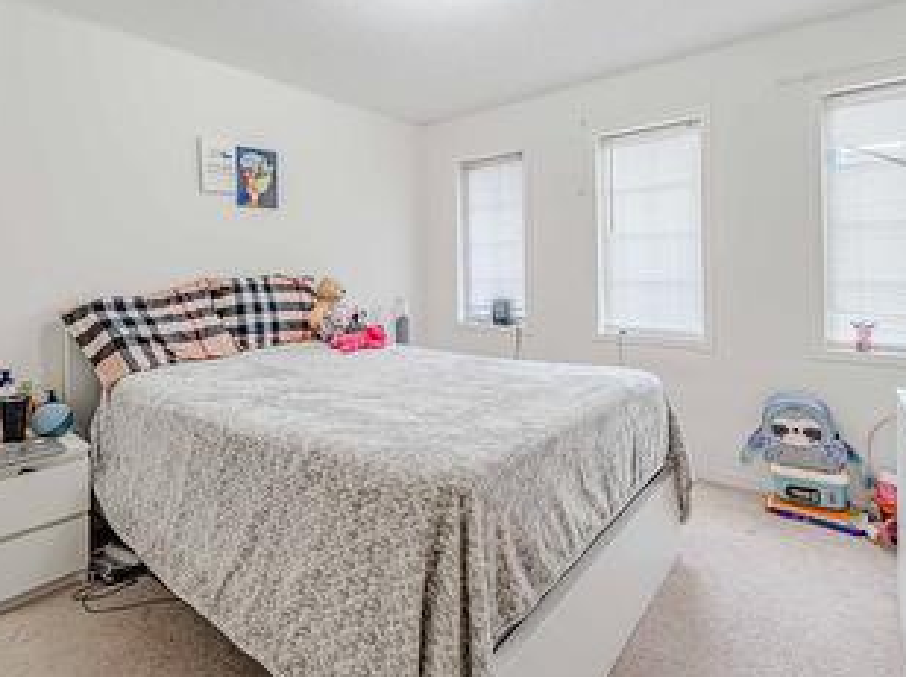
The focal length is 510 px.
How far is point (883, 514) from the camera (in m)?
2.381
